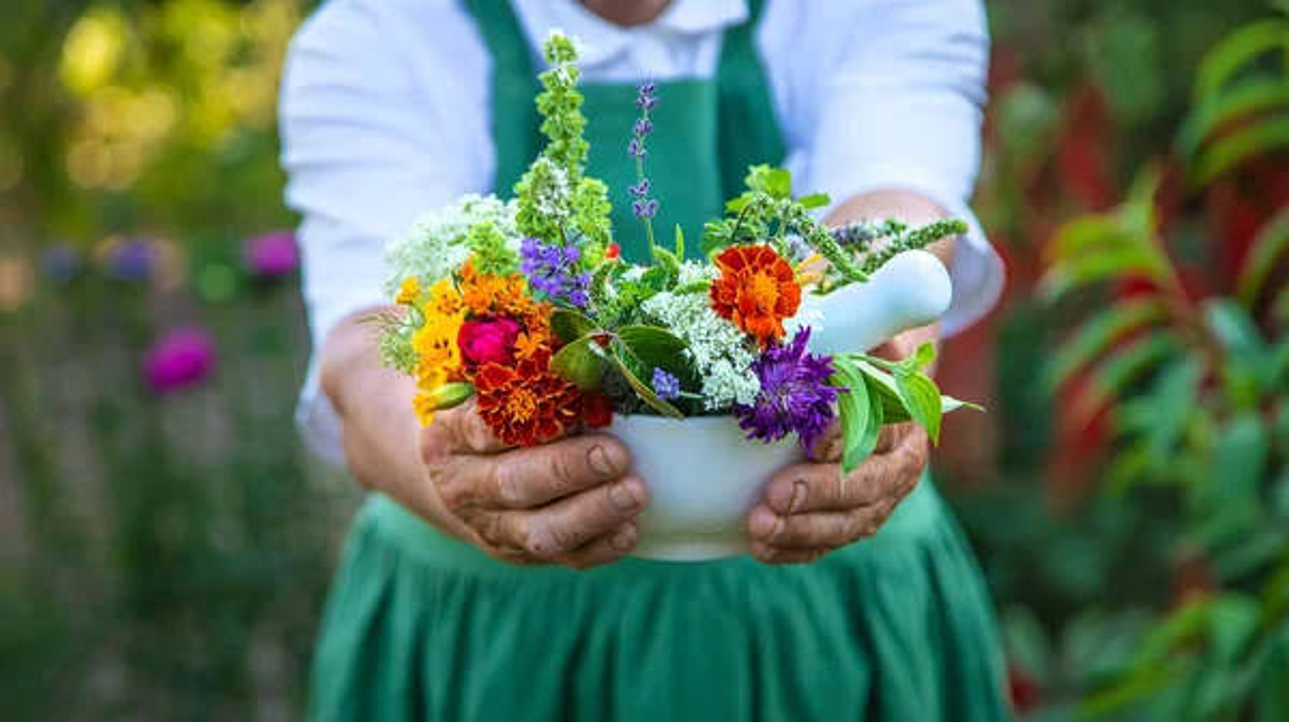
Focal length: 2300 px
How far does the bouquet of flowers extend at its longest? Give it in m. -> 0.29m
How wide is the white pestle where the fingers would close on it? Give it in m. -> 0.03m
